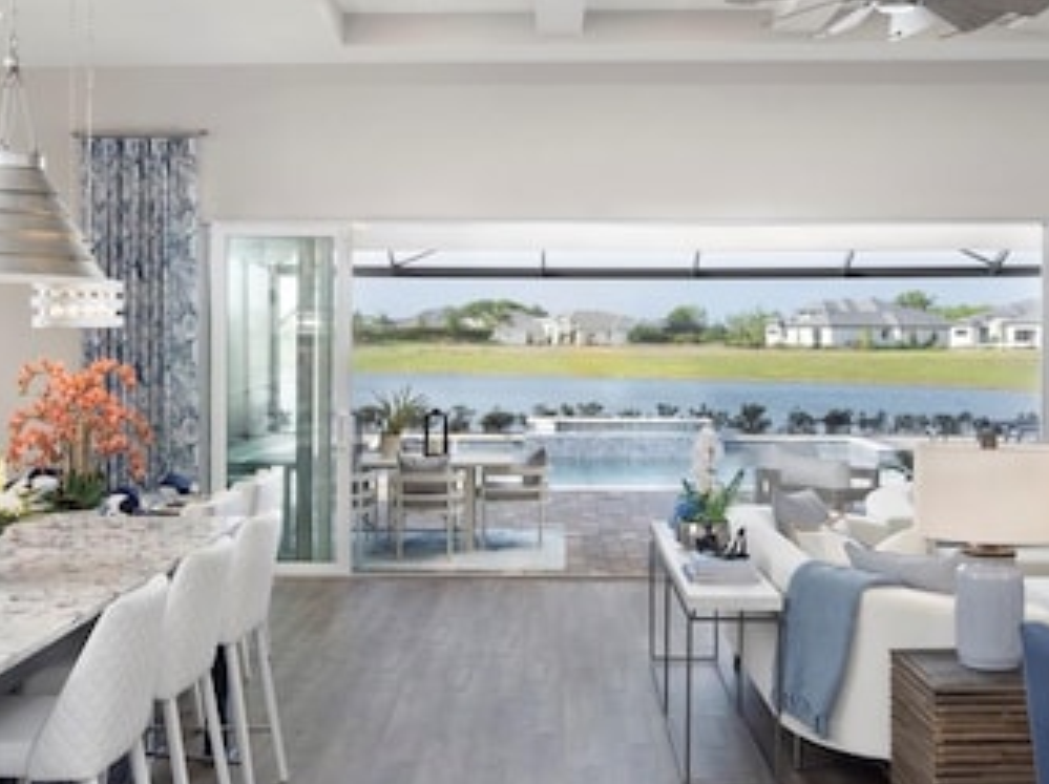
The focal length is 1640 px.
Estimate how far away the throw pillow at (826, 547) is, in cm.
596.7
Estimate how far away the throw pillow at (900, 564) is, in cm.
514.5
